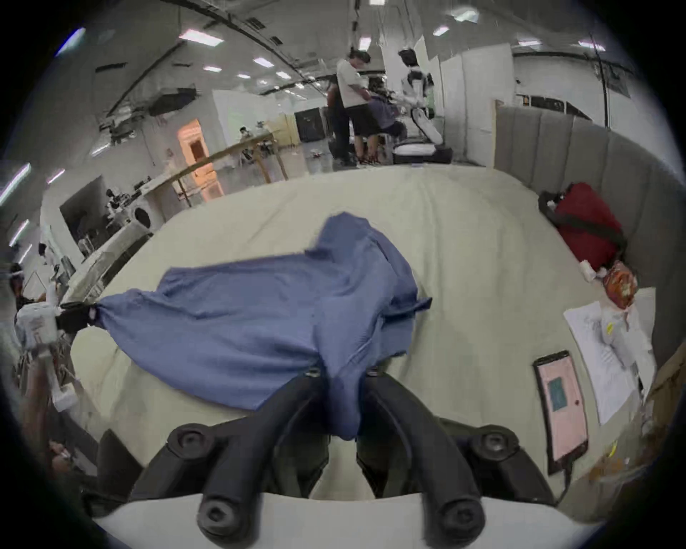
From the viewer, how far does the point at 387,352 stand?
0.713 ft

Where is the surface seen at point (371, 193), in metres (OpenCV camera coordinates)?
(0.091, -0.262, 0.614)

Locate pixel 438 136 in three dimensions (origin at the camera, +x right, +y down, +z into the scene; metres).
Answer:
(1.098, -1.581, 1.802)

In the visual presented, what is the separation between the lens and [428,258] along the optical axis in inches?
13.52

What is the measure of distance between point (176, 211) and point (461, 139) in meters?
4.358

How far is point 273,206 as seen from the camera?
0.669m

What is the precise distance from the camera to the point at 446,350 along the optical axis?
0.219 metres

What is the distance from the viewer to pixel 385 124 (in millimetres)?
2146

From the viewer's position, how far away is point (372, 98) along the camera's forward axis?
1.796m

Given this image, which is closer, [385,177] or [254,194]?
[385,177]

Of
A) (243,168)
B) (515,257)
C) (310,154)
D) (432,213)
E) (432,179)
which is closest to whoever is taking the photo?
(515,257)

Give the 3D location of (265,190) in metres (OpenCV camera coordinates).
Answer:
(-0.370, -0.402, 0.872)

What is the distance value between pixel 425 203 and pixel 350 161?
2672 millimetres

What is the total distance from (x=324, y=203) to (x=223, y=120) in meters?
7.299

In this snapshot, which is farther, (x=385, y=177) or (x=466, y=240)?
(x=385, y=177)

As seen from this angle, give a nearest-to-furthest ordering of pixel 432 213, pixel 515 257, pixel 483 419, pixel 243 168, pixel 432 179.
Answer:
1. pixel 483 419
2. pixel 515 257
3. pixel 432 213
4. pixel 432 179
5. pixel 243 168

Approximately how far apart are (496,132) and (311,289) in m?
1.116

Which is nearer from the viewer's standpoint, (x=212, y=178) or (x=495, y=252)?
(x=495, y=252)

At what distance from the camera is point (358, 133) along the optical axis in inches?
84.43

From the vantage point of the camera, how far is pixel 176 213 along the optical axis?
6.967ft

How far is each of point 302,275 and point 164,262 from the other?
614mm

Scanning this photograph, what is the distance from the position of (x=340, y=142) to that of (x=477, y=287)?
3.007m

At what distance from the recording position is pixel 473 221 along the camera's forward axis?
414 millimetres
